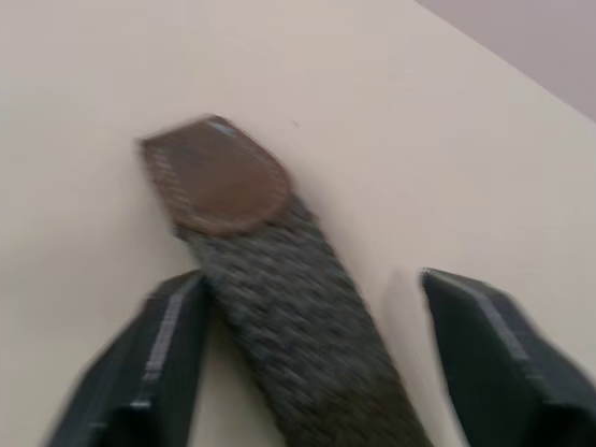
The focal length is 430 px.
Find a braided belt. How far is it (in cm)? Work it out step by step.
Location: (305, 356)
Edges: (244, 352), (359, 295)
Apparent size = √((359 − 244)² + (352 − 295)²) = 128 px
Actual size ≈ 2.8 cm
Distance from the camera = focal length × actual size / apparent size = 430 × 2.8 / 128 = 9.4 cm
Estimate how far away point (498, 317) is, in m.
0.073
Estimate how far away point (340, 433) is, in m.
0.082
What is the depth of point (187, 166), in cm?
10.1
